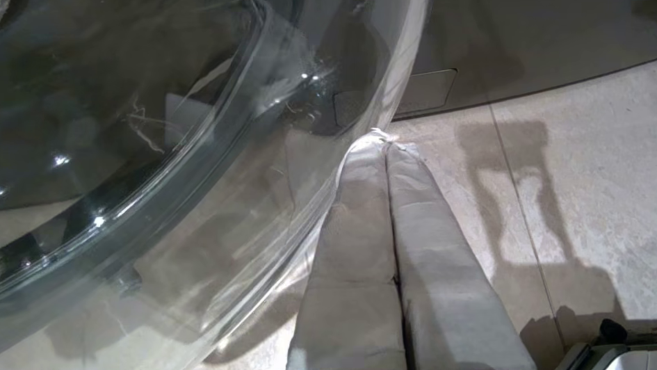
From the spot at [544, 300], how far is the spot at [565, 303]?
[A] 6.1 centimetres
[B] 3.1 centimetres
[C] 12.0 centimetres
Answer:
B
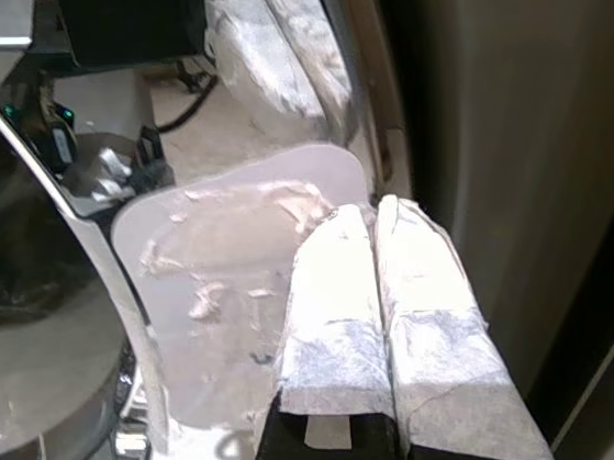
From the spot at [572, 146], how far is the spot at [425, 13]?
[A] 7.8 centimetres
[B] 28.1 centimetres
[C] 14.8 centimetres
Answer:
A
